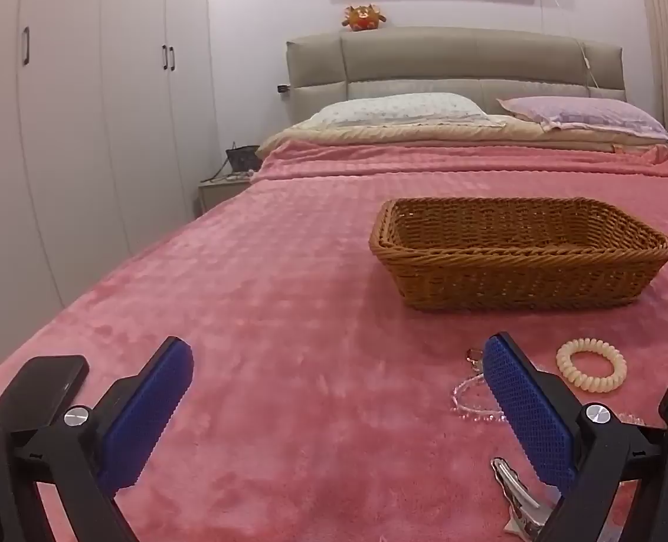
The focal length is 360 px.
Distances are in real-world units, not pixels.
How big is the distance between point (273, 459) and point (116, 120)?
141.7 centimetres

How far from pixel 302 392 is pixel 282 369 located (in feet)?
0.096

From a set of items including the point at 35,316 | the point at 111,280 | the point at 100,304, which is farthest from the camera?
the point at 35,316

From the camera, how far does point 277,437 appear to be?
193 millimetres

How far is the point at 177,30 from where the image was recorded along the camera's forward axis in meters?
1.412

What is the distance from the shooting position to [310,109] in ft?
5.496

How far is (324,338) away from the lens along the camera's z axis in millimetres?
284

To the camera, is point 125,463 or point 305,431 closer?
point 125,463

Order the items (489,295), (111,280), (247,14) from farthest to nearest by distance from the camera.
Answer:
(247,14)
(111,280)
(489,295)

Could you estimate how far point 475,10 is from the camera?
1.493m

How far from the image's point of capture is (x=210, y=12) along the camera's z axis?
1.664m

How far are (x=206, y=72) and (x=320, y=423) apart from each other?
2.092 meters

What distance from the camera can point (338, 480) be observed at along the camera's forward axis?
16.2 centimetres

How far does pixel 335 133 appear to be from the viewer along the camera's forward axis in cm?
116.5

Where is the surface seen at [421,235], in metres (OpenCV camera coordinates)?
(0.103, -0.042, 0.419)

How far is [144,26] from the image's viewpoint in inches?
45.73

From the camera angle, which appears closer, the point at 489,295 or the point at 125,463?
the point at 125,463

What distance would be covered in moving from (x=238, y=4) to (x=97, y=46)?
1.060m

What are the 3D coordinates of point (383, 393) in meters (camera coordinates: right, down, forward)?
(0.031, 0.078, 0.221)

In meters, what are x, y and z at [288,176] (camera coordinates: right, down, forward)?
(-0.132, -0.270, 1.011)

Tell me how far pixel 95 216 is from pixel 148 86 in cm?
64.6

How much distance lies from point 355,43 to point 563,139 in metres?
1.087

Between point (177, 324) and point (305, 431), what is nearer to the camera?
point (305, 431)
